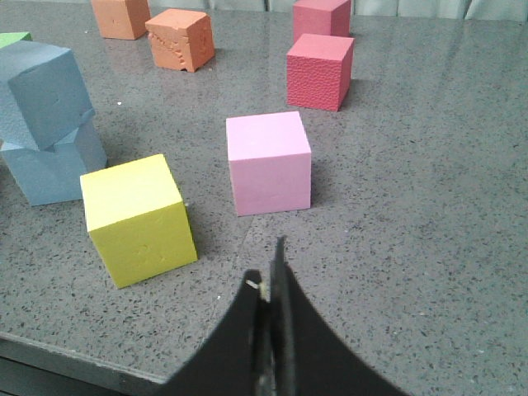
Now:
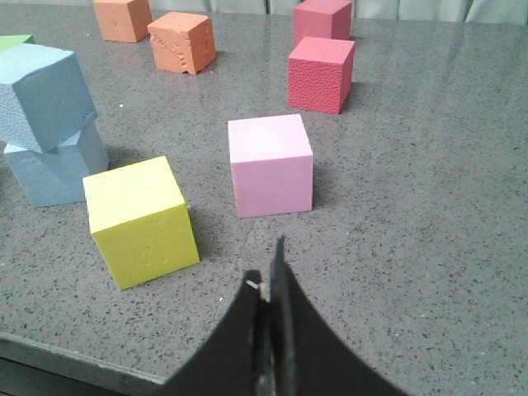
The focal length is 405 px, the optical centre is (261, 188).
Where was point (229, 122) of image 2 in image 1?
[228, 120]
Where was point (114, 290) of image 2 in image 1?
[111, 289]
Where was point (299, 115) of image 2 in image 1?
[297, 113]
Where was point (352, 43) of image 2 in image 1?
[351, 40]
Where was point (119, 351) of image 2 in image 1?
[116, 349]
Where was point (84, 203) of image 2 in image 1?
[81, 201]
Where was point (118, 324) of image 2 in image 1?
[115, 323]
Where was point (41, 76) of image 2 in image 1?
[37, 73]
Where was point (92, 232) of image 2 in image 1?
[89, 230]
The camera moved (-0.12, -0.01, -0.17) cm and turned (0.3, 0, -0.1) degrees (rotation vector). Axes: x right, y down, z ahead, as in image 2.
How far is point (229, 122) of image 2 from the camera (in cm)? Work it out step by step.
Match in image 1: (228, 120)
Lens distortion: small
Corrected for the turn = (228, 120) rotated by (-0.3, 0, 0.1) degrees = (228, 122)
Shift in x = 228 - 229 = -1 px, too small to triangulate
Depth ≈ 34.2 cm
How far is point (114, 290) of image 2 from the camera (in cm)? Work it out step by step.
Match in image 1: (111, 289)
Lens distortion: small
Corrected for the turn = (111, 289) rotated by (-0.3, 0, 0.1) degrees = (111, 291)
Shift in x = 111 - 114 = -3 px, too small to triangulate
Depth ≈ 29.3 cm
